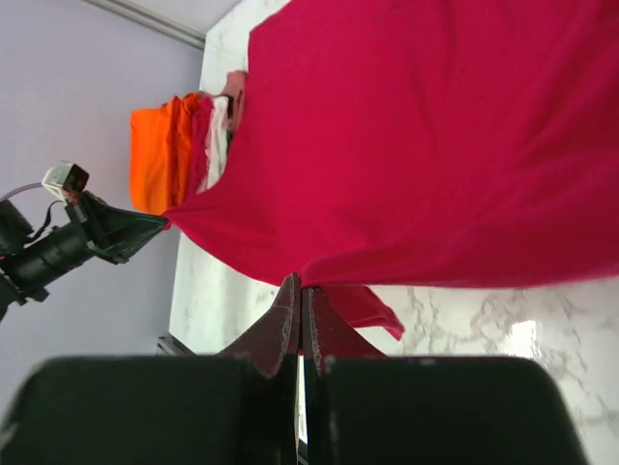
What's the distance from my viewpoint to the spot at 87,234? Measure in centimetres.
49.2 cm
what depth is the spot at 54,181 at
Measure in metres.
0.515 m
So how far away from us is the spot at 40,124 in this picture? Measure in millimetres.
740 mm
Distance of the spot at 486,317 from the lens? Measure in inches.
11.8 in
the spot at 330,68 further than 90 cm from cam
no
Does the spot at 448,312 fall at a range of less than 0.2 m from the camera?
no
